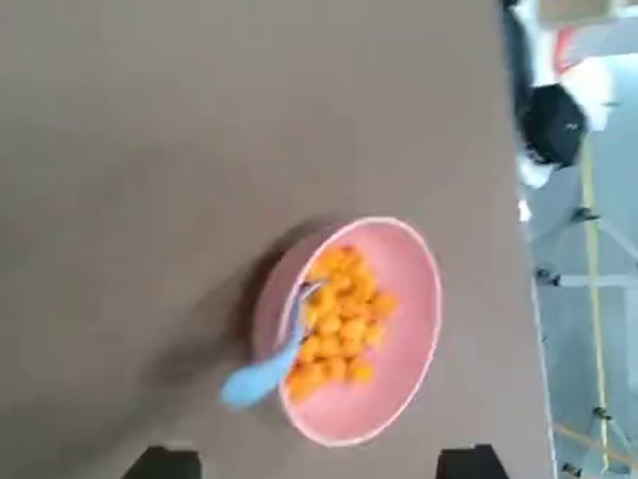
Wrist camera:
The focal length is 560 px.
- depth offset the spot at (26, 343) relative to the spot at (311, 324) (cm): -9.3
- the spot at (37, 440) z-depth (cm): 25.3
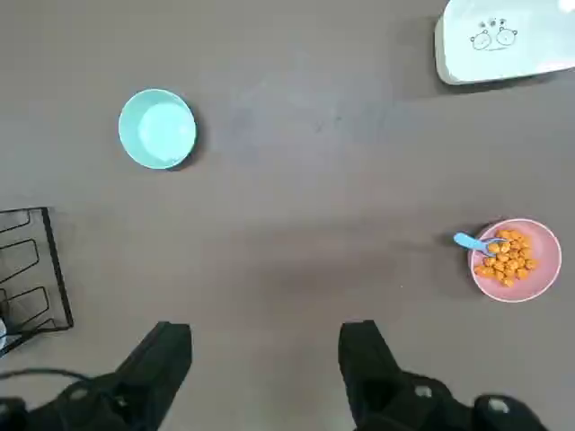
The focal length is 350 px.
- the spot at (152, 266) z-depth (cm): 61.4
